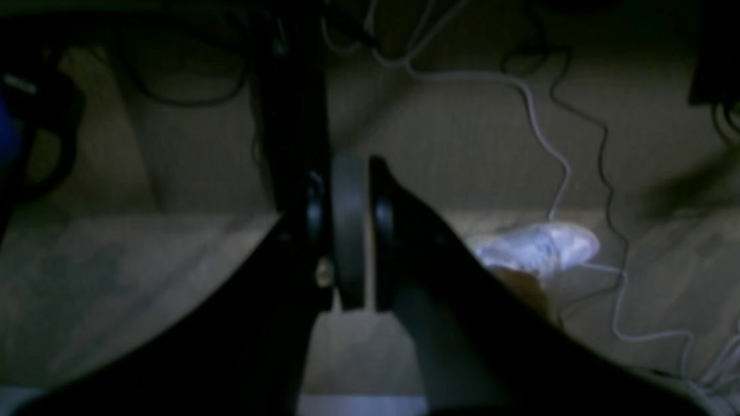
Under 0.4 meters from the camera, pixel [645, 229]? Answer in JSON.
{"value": false}
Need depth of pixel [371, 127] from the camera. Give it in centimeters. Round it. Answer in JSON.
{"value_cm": 73}
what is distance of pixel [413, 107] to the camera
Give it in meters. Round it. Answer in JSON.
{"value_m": 0.71}
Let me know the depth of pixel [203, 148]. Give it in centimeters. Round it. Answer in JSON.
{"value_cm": 75}
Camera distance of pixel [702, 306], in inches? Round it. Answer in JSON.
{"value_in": 38}
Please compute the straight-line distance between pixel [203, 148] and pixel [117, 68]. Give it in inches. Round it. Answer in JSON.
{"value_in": 8}
